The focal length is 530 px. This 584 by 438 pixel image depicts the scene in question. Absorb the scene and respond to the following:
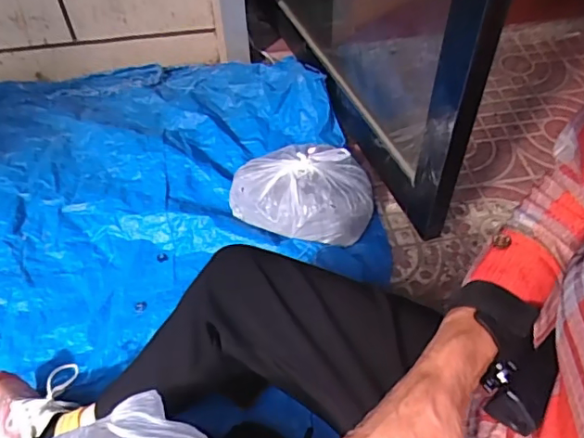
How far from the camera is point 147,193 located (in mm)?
1101

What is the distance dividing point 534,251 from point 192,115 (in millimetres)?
1039

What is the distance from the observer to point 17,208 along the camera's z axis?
109.5cm

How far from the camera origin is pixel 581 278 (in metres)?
0.252

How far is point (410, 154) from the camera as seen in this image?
1122mm

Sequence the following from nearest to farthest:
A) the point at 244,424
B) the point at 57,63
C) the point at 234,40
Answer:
the point at 244,424
the point at 57,63
the point at 234,40

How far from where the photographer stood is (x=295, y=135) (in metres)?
1.259

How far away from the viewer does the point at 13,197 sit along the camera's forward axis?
1.123 metres

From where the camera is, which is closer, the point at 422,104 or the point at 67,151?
the point at 67,151

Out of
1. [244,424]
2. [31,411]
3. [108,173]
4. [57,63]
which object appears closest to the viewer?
[31,411]

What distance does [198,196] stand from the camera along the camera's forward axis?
1108 millimetres

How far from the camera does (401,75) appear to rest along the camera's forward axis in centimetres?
147.9

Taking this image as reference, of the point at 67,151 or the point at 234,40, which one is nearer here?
the point at 67,151

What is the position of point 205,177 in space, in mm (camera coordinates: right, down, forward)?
(-185, -88, 1135)

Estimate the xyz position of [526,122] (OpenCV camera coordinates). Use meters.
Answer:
(0.583, -0.241, 1.325)

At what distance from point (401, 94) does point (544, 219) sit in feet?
3.566

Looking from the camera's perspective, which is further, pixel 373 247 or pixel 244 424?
pixel 373 247

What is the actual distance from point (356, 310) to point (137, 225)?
2.054 feet

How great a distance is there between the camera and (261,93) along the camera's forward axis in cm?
131.4

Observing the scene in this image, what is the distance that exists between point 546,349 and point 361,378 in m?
0.217

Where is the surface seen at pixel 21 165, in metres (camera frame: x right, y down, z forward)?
(-0.601, -0.118, 1.183)

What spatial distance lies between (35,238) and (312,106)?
656 millimetres

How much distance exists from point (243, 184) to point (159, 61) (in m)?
0.559
